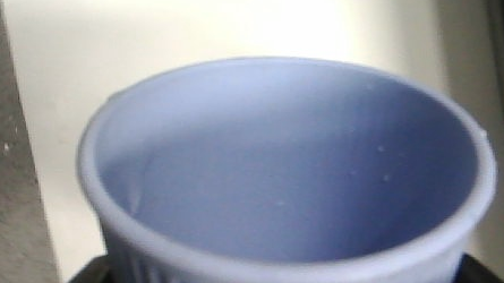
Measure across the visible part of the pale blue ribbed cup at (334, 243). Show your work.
Real size ≈ 6.0 cm
Edge pixels: (107, 243), (464, 243)
Apparent size = 464 − 107 = 357 px
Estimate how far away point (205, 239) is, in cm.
15.3
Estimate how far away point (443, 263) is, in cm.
9.0
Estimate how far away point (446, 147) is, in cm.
12.7
